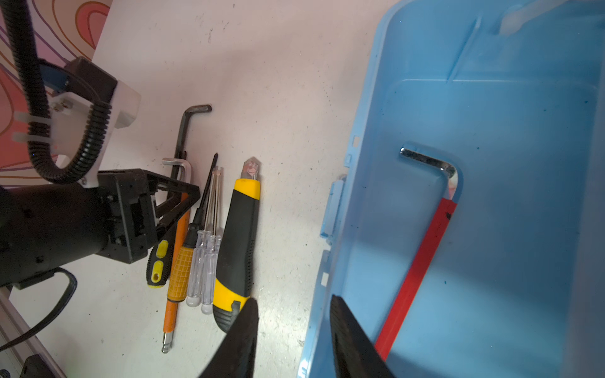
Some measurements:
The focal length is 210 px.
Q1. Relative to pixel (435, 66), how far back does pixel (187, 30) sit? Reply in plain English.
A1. The additional distance from the camera to pixel (187, 30), beyond pixel (435, 66), is 0.158 m.

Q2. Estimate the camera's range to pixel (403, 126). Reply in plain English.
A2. Relative to the camera, pixel (403, 126) sits at a depth of 0.187 m.

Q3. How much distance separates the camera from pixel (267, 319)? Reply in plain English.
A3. The camera sees pixel (267, 319) at a depth of 0.207 m.

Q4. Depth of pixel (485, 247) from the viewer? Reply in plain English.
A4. In this image, the depth of pixel (485, 247) is roughly 0.153 m.

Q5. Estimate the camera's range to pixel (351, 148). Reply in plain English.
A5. From where the picture was taken, pixel (351, 148) is about 0.132 m away.

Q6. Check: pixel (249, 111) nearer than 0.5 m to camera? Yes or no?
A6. Yes

